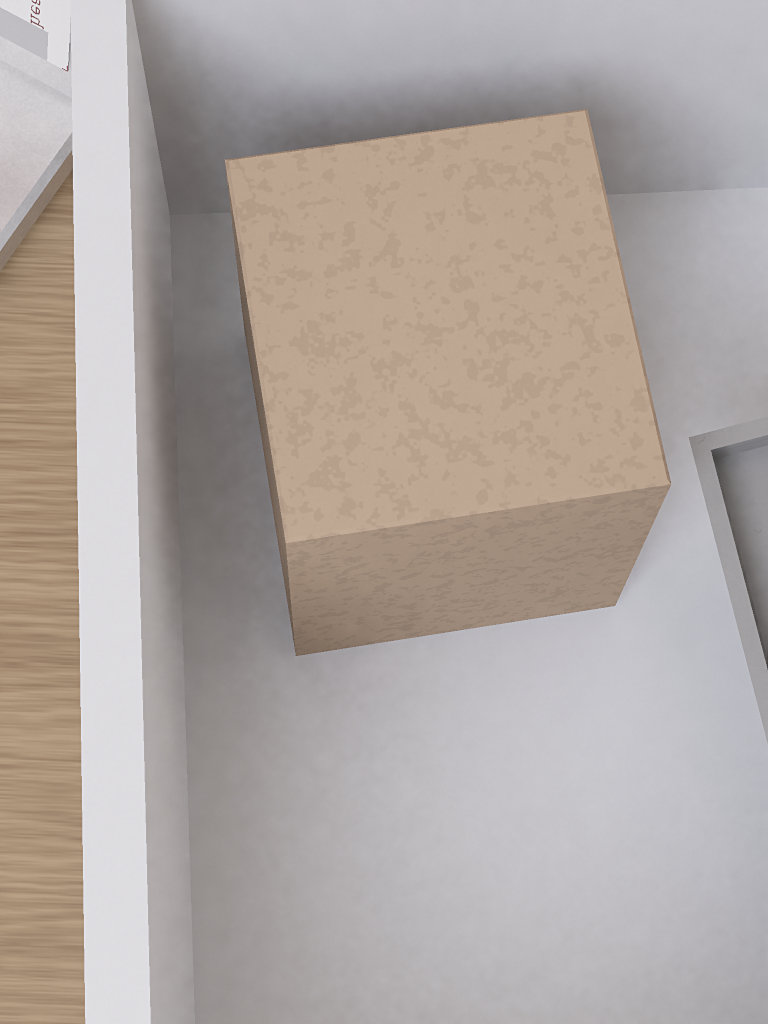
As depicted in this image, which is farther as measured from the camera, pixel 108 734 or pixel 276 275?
pixel 276 275

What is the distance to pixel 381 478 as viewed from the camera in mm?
417

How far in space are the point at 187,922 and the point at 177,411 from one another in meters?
0.13

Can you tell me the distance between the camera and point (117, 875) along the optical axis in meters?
0.37

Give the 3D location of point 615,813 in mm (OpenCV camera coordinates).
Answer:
(56, 73, 489)

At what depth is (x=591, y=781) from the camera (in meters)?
0.49

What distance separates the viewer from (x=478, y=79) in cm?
48.2

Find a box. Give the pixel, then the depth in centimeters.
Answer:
[444, 379], 42.4 centimeters

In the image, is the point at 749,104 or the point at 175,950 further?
the point at 749,104

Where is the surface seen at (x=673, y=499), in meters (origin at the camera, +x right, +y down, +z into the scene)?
(0.073, -0.003, 0.515)

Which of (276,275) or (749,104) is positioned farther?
(749,104)

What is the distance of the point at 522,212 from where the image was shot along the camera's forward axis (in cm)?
43.7

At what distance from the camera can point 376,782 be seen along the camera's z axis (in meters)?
0.49

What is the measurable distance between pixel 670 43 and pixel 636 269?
0.256 ft

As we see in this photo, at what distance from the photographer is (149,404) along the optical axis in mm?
431

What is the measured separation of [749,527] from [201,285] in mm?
161

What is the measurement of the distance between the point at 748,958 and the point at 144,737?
0.18 m

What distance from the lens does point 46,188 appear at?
533mm
